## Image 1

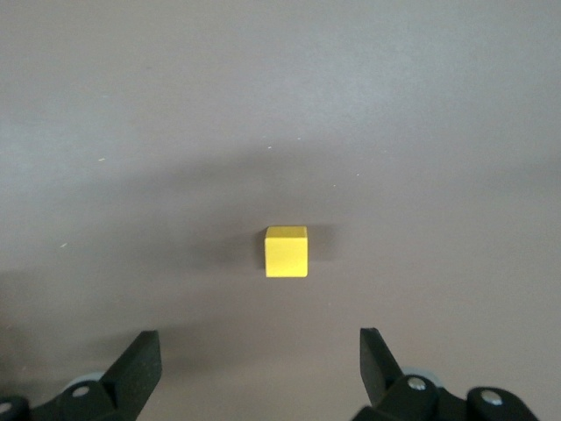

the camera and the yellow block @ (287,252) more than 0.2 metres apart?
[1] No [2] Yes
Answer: 2
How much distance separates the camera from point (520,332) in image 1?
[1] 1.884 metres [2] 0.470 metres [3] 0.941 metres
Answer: 2
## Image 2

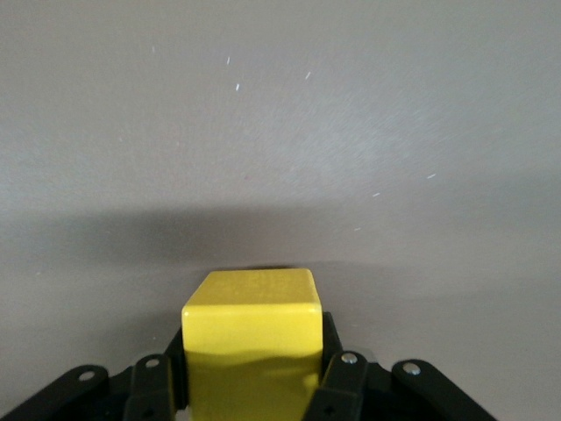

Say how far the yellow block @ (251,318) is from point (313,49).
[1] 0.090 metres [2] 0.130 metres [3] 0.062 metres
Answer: 2
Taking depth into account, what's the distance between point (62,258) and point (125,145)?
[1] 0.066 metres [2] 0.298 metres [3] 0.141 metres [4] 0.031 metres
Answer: 1
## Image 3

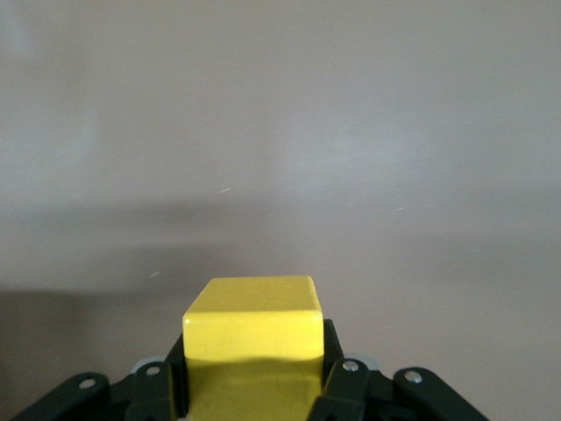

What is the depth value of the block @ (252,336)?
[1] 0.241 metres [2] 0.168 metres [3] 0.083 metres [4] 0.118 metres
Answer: 4
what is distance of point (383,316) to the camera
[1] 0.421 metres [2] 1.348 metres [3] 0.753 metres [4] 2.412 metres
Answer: 1
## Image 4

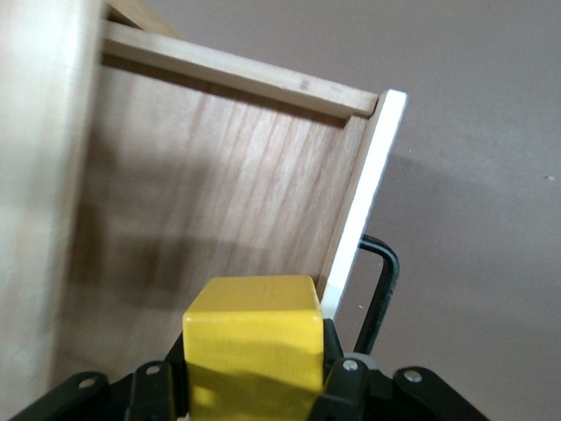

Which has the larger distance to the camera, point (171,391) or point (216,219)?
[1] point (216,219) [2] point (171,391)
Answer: 1
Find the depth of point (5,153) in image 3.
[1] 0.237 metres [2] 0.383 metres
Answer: 2
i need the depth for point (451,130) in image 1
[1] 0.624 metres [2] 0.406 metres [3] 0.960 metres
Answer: 2
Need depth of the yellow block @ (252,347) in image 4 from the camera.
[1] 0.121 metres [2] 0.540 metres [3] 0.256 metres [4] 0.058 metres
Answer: 1
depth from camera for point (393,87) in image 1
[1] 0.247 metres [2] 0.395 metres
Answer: 2
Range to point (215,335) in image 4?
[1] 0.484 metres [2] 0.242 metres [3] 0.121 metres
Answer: 3
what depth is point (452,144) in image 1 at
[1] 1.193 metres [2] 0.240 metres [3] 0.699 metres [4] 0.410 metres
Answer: 4
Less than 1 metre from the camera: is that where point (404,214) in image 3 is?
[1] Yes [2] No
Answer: 1
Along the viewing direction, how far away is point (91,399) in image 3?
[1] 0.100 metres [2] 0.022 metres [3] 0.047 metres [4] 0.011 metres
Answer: 1
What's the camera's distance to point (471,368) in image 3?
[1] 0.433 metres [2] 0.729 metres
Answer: 1
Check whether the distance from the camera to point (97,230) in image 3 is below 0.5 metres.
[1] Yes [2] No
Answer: 1
